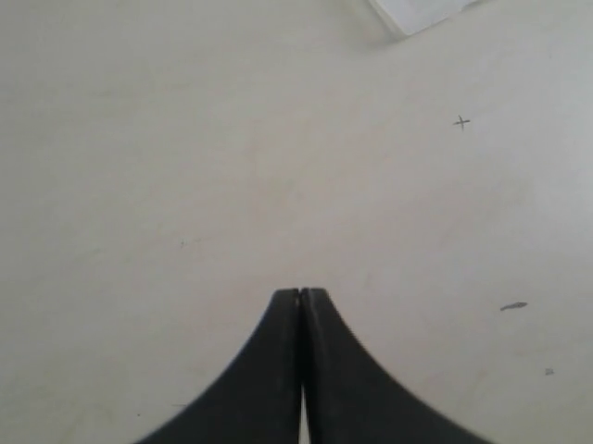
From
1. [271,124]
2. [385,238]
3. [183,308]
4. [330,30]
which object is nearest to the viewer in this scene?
[183,308]

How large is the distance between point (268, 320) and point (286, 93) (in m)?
0.20

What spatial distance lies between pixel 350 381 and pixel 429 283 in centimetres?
16.8

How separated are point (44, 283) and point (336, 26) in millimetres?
224

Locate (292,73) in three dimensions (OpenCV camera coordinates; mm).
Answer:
(-2, -78, 278)

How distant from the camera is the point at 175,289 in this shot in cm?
22.3

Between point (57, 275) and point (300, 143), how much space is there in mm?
141

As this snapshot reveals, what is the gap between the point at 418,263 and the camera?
23.5 centimetres

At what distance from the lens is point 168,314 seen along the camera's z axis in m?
0.22

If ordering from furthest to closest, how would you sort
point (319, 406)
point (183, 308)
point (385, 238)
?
point (385, 238), point (183, 308), point (319, 406)

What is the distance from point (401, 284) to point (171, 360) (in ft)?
0.38

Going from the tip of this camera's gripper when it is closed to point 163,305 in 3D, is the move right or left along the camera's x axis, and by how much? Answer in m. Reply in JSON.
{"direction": "left", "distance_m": 0.065}

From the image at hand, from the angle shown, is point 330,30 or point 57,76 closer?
point 57,76

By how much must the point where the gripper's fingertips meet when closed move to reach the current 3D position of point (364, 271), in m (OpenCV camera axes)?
(0.034, 0.004, 0.112)

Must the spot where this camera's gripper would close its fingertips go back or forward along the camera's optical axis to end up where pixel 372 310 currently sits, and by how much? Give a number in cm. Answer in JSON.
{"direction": "forward", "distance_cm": 10.5}

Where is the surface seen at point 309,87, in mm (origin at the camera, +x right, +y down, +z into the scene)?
(9, -69, 275)

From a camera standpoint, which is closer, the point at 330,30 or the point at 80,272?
the point at 80,272

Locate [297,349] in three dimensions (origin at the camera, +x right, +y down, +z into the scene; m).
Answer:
(0.001, 0.030, 0.091)

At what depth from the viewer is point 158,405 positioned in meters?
0.20

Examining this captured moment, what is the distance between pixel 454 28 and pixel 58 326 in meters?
0.29

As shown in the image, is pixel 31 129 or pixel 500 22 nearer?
pixel 31 129

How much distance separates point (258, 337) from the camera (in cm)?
9.0

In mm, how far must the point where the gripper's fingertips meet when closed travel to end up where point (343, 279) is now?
113

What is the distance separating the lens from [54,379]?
20.4 cm

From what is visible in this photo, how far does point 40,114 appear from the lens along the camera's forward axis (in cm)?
25.6

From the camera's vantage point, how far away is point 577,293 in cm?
23.5

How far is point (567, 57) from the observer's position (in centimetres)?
29.5
